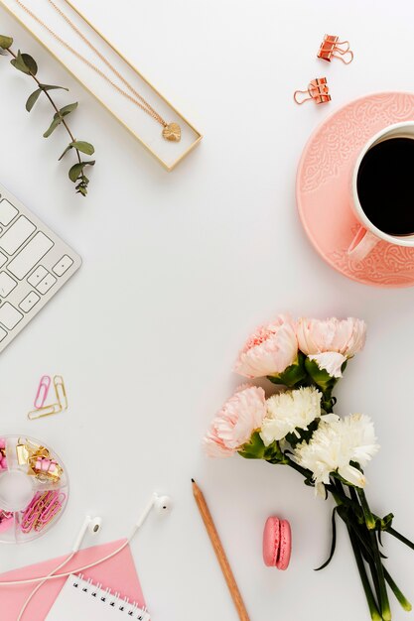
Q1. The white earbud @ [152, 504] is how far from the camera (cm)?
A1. It's 68.6 centimeters away.

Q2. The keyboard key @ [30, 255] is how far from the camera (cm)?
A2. It's 66.3 centimeters away.

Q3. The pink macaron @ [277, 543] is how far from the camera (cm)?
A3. It's 66.6 centimeters away.

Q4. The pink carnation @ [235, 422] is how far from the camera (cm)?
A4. It's 63.0 centimeters away.

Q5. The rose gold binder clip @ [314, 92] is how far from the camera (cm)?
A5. It's 65.9 centimeters away.

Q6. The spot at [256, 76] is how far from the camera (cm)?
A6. It's 66.1 centimeters away.

